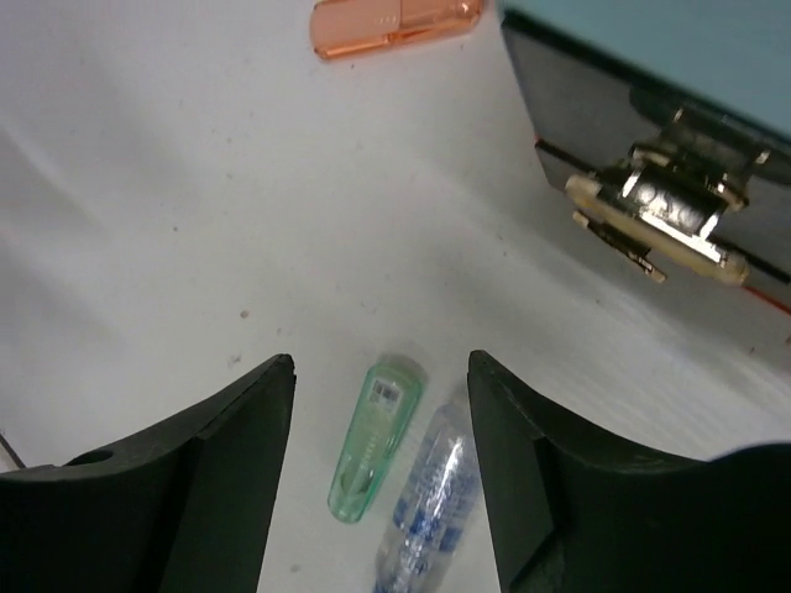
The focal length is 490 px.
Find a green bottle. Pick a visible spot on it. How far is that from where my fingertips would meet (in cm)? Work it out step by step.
Where the fingertips would meet: pixel (380, 363), depth: about 14.9 cm
Green bottle: pixel (391, 392), depth: about 23.3 cm
Ahead = object depth - fingertip depth = 23.3 - 14.9 = 8.4 cm
Right of the fingertips: about 0.2 cm
Down from the fingertips: about 2.5 cm
Straight-line distance = sqrt(ahead^2 + right^2 + down^2) = sqrt(8.4^2 + 0.2^2 + 2.5^2) = 8.8 cm
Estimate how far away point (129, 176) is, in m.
0.300
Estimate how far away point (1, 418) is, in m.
0.351
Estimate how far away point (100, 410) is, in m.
0.316
